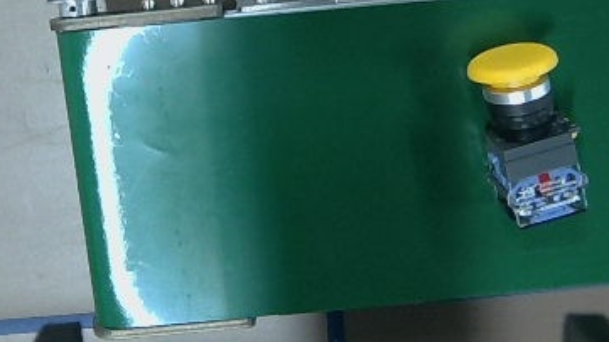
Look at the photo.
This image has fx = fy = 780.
### Along the viewing direction, how far away is the yellow button at <508, 68>? In m, please.
around 0.344 m

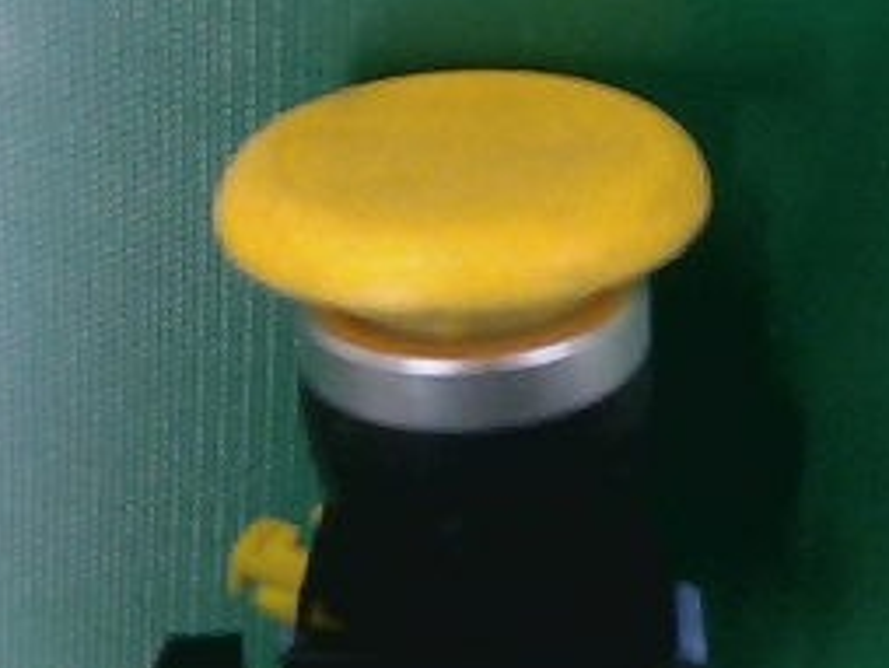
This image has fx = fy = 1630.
### Along the viewing direction, how far away is the yellow button at <453, 201>? In m, please.
around 0.131 m

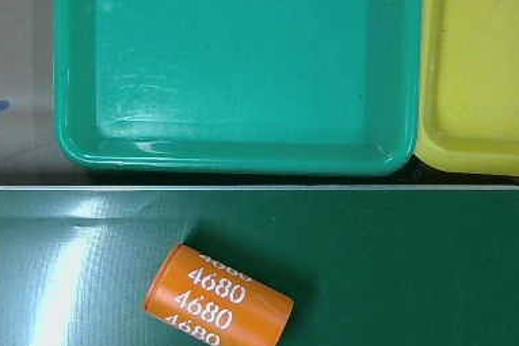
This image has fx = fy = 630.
### Along the viewing direction, how far away is the printed orange cylinder at <206, 299>? In m, please.
around 0.379 m

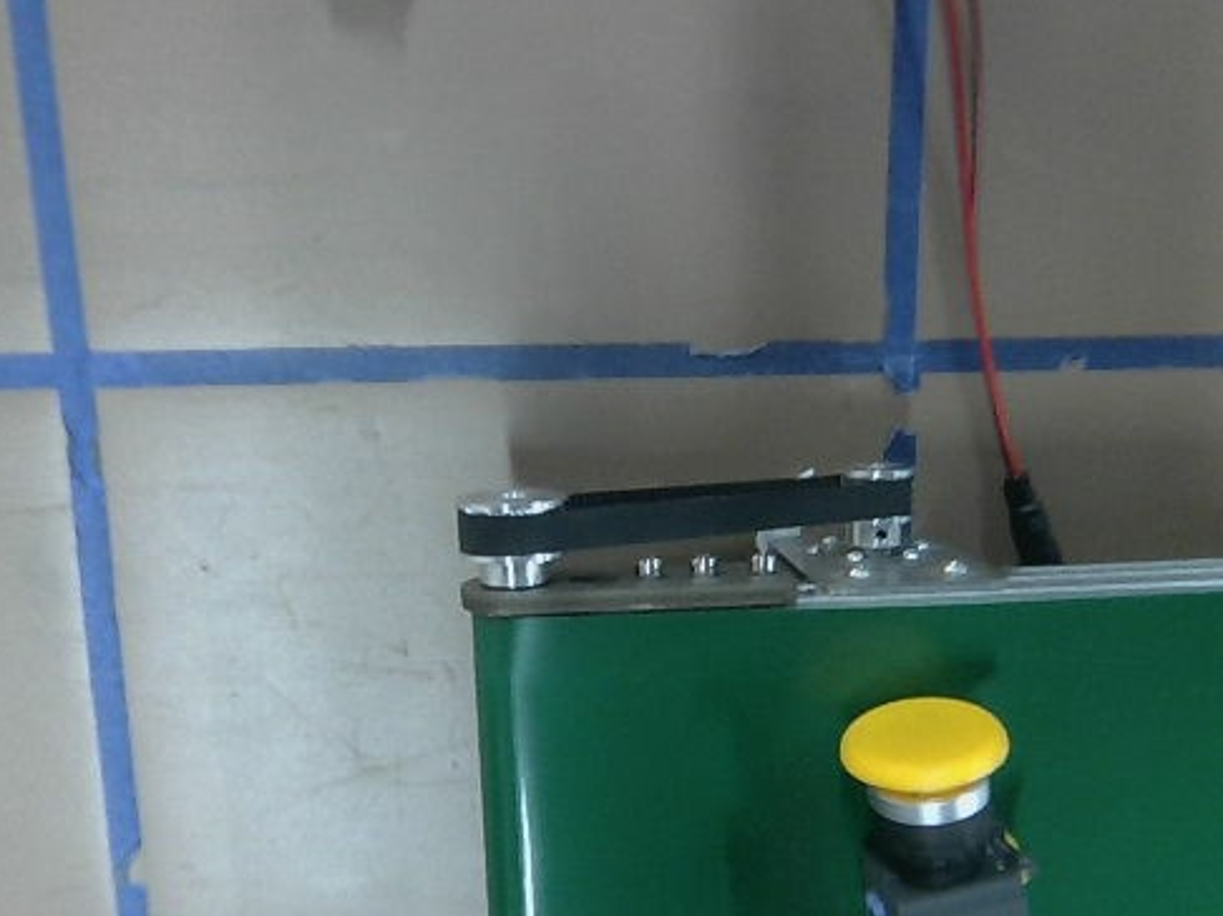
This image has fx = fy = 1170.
### Along the viewing direction, how far away is the yellow button at <909, 746>? In m, please.
around 0.282 m

